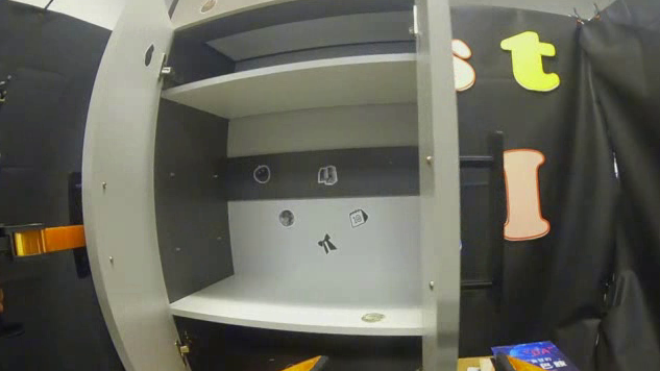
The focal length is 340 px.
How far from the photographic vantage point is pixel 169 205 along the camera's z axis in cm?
56.8

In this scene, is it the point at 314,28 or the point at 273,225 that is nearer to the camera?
the point at 314,28

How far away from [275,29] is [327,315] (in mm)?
603

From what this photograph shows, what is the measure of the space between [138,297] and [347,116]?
1.841ft

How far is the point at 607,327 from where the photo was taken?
659mm

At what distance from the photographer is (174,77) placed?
557mm

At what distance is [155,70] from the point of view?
0.505m

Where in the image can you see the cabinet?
(325, 182)

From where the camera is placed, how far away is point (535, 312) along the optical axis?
828 mm

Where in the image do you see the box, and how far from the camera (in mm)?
(540, 357), 550 mm

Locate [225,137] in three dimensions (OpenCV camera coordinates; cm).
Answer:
(-25.4, -13.4, 77.4)

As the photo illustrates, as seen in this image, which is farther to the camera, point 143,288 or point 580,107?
point 580,107

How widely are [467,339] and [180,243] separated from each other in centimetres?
87.1

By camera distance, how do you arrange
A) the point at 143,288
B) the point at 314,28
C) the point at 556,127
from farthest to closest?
the point at 556,127 → the point at 314,28 → the point at 143,288

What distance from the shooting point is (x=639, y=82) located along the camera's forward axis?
581 mm

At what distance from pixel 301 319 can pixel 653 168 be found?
933 millimetres

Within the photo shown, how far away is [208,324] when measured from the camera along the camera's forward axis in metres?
0.604

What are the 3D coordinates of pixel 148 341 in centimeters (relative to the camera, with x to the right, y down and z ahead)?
(-31.3, 26.2, 42.9)

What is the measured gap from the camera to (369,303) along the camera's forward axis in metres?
0.563
